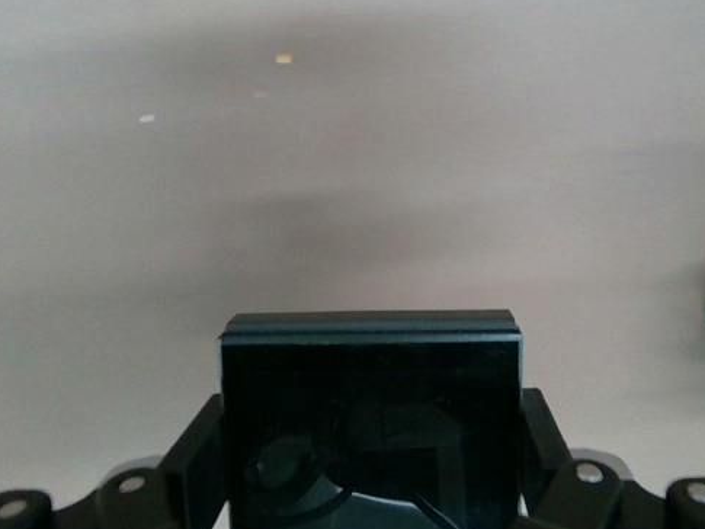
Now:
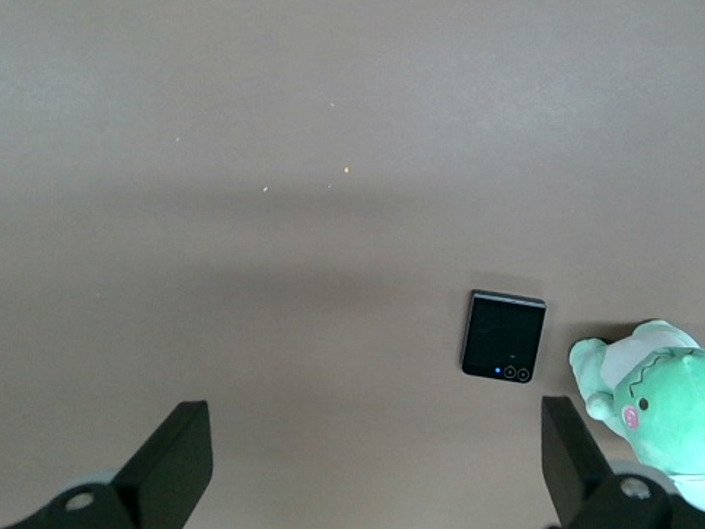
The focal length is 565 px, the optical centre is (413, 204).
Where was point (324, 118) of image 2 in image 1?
out of view
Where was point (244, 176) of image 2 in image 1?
[97, 97]
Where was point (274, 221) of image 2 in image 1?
[172, 169]
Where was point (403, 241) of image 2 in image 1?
[406, 170]
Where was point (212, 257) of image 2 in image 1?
[88, 245]
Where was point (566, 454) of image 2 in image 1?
on the gripper
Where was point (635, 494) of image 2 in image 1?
on the gripper
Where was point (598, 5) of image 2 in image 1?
out of view
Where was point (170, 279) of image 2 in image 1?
[33, 288]
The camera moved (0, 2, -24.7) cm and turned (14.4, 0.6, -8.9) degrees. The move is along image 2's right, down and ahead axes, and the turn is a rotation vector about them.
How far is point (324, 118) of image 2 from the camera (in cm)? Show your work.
In image 1: out of view, so can't triangulate
Estimated depth ~ 53.5 cm
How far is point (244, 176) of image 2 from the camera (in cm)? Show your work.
In image 1: (97, 97)
Lens distortion: small
Corrected for the turn = (97, 97) rotated by (-14.4, -0.6, 8.9) degrees = (107, 193)
Disparity in x = 107 - 244 = -137 px
Pixels from centre = 107 - 413 = -306 px
Depth = (focal length * move right - pixels from centre * move ahead) / disparity = (565 * 0 - (-306) * (-24.7)) / (-137) = (0 - 7558.2) / (-137) = -7558.2 / (-137) = 55.2 cm
